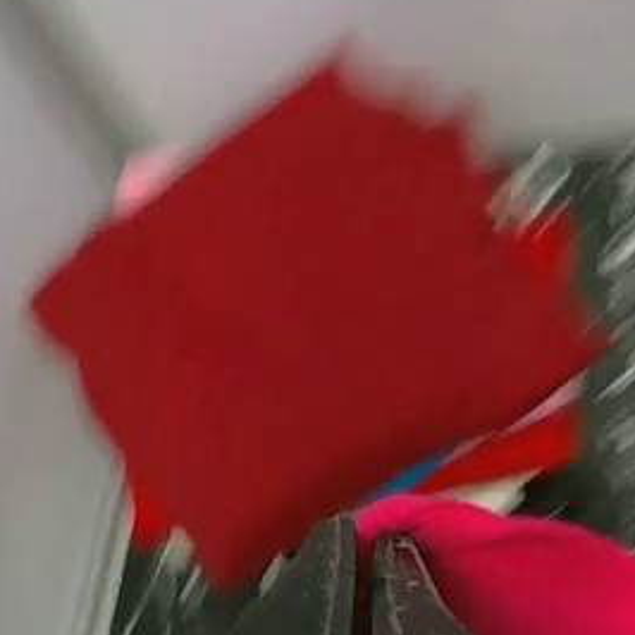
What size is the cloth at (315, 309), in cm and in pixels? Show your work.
Actual size ≈ 21.6 cm
Endpoints: (114, 441), (490, 196)
Apparent size = √((490 - 114)² + (441 - 196)²) = 449 px
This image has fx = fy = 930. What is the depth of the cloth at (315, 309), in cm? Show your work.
Distance from the camera = focal length × actual size / apparent size = 930 × 21.6 / 449 = 44.7 cm
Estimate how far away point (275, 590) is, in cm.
11.3
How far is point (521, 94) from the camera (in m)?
0.647
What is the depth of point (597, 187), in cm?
63.6
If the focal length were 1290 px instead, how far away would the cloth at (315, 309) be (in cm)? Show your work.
Distance from the camera = focal length × actual size / apparent size = 1290 × 21.6 / 449 = 62.1 cm
